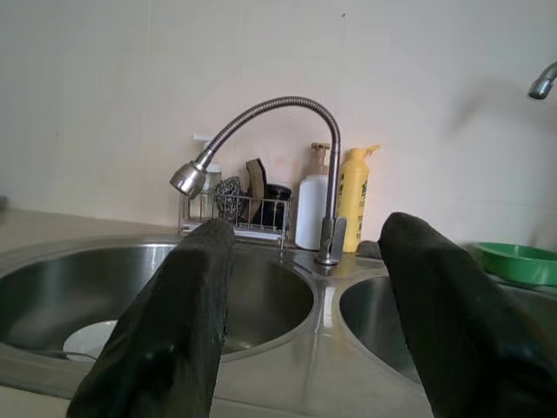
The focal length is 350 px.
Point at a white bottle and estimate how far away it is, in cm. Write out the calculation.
Position in the image: (312, 198)
Edges: (307, 249), (317, 142)
Size in the image = √((317 - 307)² + (249 - 142)²) = 107 px
Actual size ≈ 18.9 cm
Distance = focal length · actual size / size in the image = 350 · 18.9 / 107 = 61.8 cm
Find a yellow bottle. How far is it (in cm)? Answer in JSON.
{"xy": [354, 170], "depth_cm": 61.5}
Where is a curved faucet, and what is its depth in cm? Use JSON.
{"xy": [188, 178], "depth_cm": 45.3}
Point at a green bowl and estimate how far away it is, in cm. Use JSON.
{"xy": [517, 263], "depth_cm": 52.6}
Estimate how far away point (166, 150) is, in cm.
71.4
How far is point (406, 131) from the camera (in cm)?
63.7
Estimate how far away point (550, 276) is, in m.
0.519
